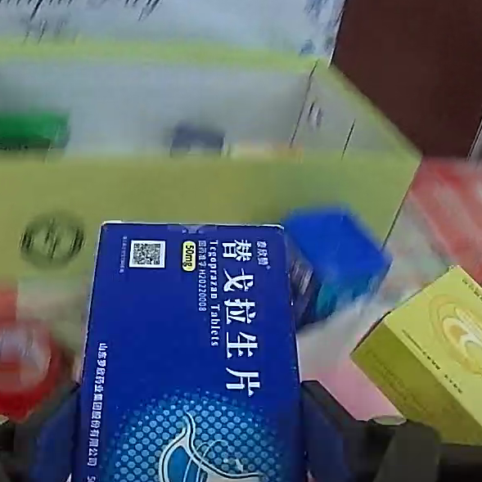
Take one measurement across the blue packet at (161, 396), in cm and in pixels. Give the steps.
Actual size ≈ 5.0 cm
Edges: (79, 402), (298, 387)
Apparent size = √((298 − 79)² + (402 − 387)²) = 220 px
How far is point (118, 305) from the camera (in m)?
0.155
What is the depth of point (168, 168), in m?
0.315
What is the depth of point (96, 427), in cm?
13.0
